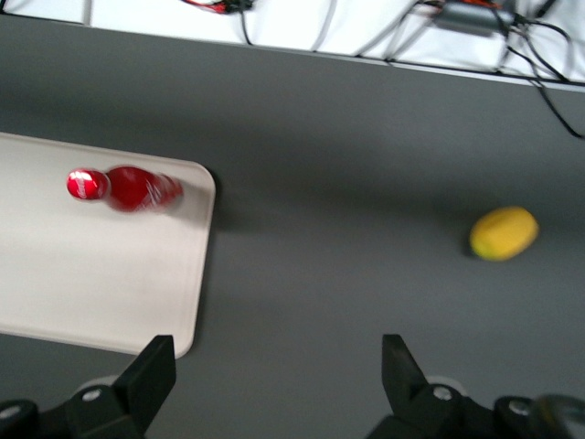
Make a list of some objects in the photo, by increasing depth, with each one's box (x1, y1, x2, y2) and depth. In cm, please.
1. red soda bottle: [67, 166, 183, 212]; 34.7 cm
2. yellow mango: [470, 207, 538, 262]; 43.9 cm
3. white tray: [0, 133, 215, 358]; 48.3 cm

